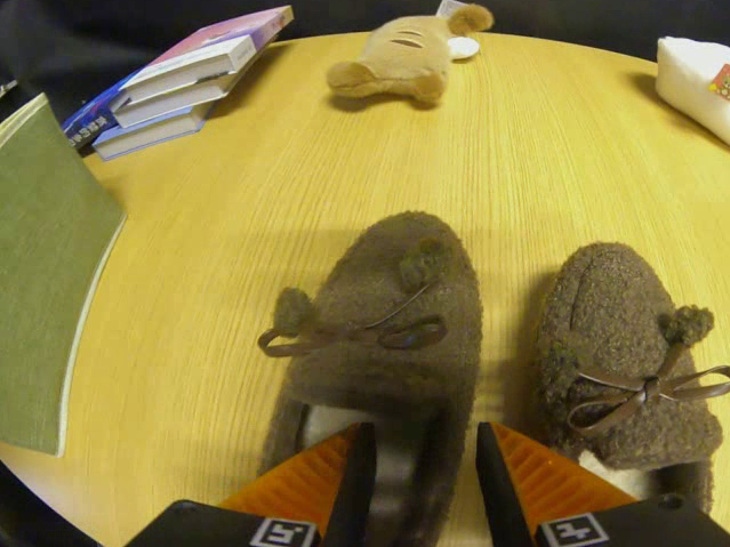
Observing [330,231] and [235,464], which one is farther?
[330,231]

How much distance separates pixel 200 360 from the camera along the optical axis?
234mm

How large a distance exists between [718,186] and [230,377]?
1.521ft

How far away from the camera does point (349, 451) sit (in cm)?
11.9

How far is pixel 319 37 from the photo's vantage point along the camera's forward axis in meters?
0.539

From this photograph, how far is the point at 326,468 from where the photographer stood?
110 millimetres

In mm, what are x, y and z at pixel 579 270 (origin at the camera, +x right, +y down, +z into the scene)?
(104, -2, 161)

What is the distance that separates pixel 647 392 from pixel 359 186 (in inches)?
9.98

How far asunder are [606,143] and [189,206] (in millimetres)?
399

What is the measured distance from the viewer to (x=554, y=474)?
90mm

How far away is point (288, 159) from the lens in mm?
330

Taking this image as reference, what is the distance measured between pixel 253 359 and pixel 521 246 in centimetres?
19.6

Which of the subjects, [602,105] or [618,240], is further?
[602,105]

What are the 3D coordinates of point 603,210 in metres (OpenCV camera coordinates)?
(0.180, -0.057, 0.241)

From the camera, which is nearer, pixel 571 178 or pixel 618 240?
pixel 618 240

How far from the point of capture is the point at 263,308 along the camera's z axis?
0.247 meters

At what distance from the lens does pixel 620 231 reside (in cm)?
22.9

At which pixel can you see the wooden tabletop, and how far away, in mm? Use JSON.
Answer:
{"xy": [512, 163], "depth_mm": 281}
